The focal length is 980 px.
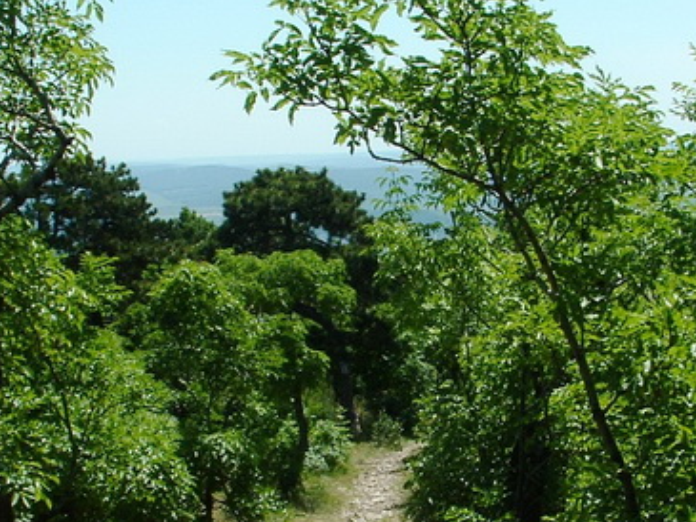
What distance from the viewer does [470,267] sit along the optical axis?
13.3 meters

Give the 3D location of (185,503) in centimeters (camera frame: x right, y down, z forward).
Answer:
(-219, 329, 1307)

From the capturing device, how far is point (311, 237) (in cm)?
4452

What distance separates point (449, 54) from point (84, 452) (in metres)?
5.51

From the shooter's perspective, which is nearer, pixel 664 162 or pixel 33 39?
pixel 664 162

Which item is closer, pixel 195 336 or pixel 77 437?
pixel 77 437

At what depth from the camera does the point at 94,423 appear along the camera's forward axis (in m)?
9.37

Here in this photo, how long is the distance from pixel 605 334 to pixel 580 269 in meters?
0.59

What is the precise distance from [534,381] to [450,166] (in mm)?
5274

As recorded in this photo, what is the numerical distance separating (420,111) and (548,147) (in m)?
0.73

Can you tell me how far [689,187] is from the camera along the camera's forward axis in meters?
5.35

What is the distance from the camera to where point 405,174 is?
49.9 feet

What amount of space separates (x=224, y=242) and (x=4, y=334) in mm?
38480

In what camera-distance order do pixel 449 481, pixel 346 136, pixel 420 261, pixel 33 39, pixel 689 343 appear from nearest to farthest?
1. pixel 689 343
2. pixel 346 136
3. pixel 33 39
4. pixel 449 481
5. pixel 420 261

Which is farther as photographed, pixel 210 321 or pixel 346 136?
pixel 210 321

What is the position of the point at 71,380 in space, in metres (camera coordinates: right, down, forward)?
(-2.64, 1.14, 9.34)

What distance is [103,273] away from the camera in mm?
9585

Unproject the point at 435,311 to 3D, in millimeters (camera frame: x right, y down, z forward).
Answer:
(1296, 753, 14433)

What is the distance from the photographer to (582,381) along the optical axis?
218 inches

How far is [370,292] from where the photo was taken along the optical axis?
40.4 m

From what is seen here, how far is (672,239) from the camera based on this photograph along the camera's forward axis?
19.4ft

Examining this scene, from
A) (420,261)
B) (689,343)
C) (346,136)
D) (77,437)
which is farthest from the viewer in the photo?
(420,261)

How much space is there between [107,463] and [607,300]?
5.06 metres
